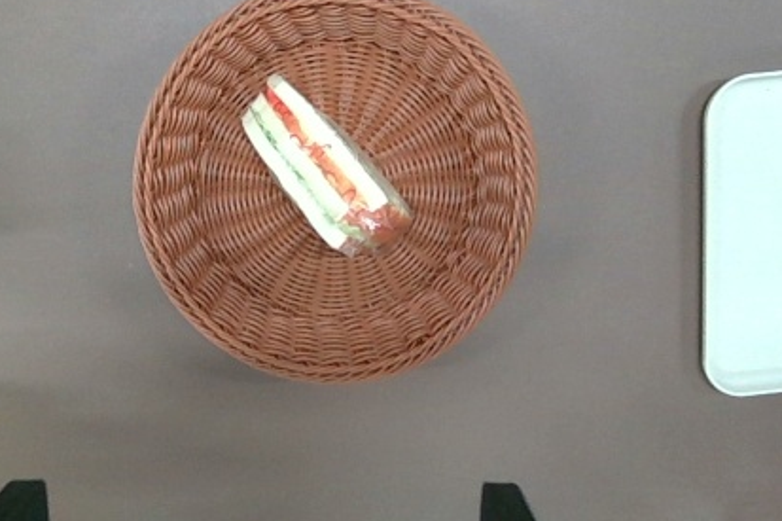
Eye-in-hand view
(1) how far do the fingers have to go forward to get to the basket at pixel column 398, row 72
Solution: It's 41.7 centimeters.
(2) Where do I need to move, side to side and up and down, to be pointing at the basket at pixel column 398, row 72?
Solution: Move 7.0 centimeters right and 12.5 centimeters up.
